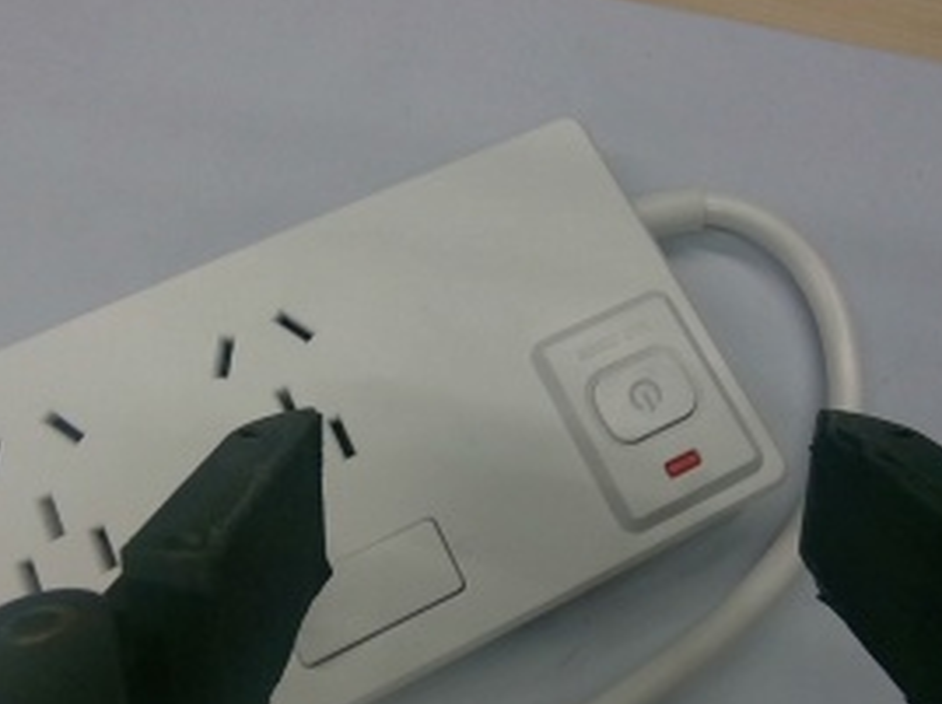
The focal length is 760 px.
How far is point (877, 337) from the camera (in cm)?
17.1
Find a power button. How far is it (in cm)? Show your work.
Location: (642, 397)
Endpoints: (599, 417), (684, 374)
Size in the image = √((684 − 599)² + (417 − 374)²) = 95 px
Physical size ≈ 1.7 cm
Distance from the camera = focal length × physical size / size in the image = 760 × 1.7 / 95 = 13.6 cm
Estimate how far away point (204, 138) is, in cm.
18.0
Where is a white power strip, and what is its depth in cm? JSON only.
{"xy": [463, 316], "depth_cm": 14.2}
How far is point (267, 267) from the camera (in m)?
0.144
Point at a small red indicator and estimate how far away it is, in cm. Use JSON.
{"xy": [691, 457], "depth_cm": 13.3}
